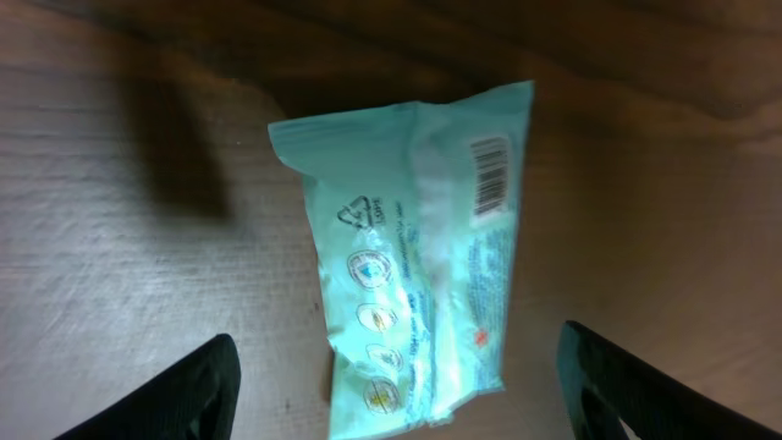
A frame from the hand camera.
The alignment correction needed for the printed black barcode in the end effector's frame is 0.03 m right and 0.04 m up.
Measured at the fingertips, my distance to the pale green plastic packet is 0.05 m.
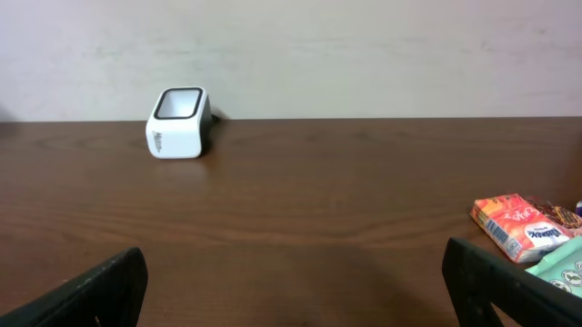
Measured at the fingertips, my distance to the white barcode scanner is 0.42 m.
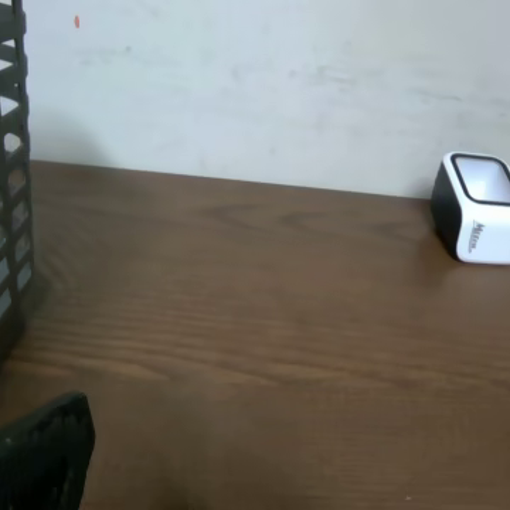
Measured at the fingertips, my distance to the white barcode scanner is 0.45 m.
